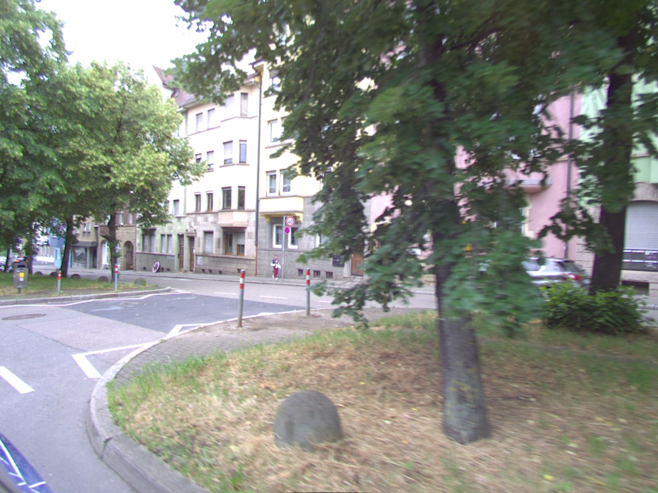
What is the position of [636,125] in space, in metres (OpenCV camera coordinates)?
(2.40, -0.92, 3.21)

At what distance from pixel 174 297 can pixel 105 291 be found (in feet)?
13.0

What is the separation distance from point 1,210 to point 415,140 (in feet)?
54.3

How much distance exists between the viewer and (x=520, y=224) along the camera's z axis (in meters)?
2.99

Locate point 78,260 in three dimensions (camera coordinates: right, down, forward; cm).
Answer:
(-3268, 179, 5346)

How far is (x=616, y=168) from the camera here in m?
3.53

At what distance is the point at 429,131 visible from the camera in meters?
2.77

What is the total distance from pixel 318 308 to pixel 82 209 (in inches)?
581

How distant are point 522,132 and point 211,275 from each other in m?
31.5

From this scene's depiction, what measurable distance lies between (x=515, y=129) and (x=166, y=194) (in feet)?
53.9

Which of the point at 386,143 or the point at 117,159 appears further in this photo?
the point at 117,159

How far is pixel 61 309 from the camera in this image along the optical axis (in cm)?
1200

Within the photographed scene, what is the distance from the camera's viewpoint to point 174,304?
12.9m

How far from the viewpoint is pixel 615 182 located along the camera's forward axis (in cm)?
422

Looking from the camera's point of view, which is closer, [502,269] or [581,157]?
[502,269]

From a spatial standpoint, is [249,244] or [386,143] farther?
[249,244]

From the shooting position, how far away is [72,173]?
15.9 meters

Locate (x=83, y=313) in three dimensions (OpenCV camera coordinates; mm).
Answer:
(-6584, 1748, 11000)

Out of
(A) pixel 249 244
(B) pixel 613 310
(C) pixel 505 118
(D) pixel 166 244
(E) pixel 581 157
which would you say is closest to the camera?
(C) pixel 505 118

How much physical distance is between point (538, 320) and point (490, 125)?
7.21 m

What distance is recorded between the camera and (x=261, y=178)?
2792cm

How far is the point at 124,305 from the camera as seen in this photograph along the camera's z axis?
13070 millimetres

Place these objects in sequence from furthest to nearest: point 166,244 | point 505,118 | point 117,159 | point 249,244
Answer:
point 166,244 > point 249,244 > point 117,159 > point 505,118
